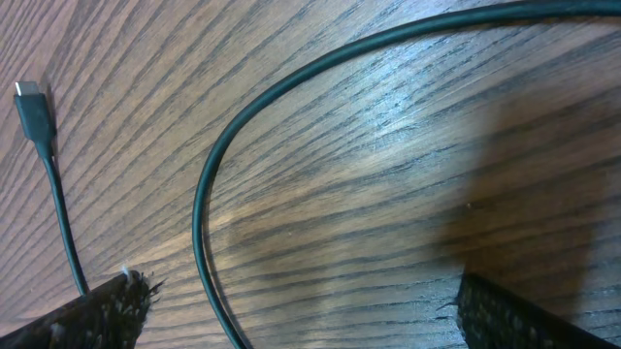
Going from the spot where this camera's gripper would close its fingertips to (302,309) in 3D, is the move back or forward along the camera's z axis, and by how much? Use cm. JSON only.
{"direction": "forward", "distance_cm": 3.1}

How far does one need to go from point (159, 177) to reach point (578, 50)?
6.04 inches

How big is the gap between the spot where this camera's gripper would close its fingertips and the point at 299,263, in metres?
0.027

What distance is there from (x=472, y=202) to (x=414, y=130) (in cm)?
2.7

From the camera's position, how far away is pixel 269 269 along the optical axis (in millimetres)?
128

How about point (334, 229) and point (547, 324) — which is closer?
point (547, 324)

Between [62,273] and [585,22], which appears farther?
[62,273]

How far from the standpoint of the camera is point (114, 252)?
172mm

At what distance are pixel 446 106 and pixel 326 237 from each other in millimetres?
59

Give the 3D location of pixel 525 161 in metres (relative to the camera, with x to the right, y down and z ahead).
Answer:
(0.058, -0.003, 0.084)

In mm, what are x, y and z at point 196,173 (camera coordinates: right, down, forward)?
(-47, 0, 134)

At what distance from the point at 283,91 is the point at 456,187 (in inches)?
2.47

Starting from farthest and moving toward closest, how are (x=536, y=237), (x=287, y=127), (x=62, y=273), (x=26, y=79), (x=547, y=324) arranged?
1. (x=62, y=273)
2. (x=26, y=79)
3. (x=287, y=127)
4. (x=536, y=237)
5. (x=547, y=324)

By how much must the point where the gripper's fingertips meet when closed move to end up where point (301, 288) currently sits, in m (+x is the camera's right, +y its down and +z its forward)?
(-0.002, 0.010, 0.029)

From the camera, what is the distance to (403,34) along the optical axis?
0.089m

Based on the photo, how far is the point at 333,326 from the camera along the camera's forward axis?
4.76 inches

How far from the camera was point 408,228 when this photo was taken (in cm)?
10.1

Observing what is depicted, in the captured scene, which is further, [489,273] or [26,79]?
[26,79]

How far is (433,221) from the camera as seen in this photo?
97mm

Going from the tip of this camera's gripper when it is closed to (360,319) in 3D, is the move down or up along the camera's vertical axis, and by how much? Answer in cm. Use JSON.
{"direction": "down", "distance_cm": 1.9}

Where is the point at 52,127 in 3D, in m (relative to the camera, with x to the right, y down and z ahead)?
(-0.139, -0.025, 0.170)

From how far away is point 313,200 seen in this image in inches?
4.45

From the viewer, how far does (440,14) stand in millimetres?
85

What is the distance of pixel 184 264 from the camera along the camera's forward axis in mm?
150

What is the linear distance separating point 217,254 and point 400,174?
8.7 cm

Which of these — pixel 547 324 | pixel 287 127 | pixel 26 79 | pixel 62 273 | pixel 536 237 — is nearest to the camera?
pixel 547 324

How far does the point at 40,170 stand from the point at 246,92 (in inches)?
6.25
